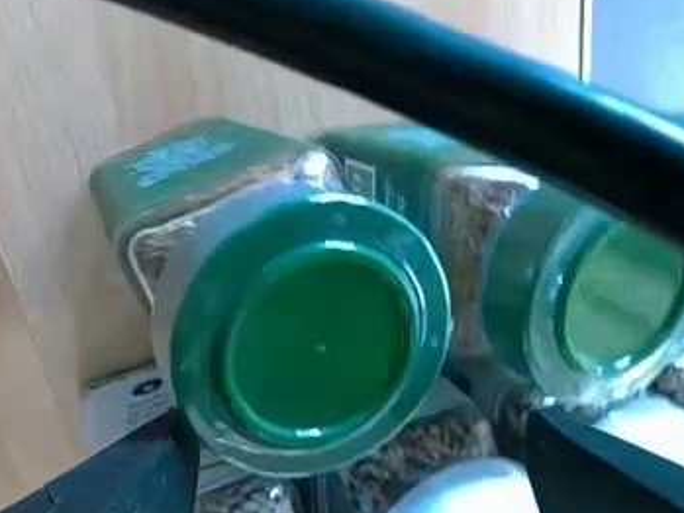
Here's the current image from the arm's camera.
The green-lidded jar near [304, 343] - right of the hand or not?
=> No
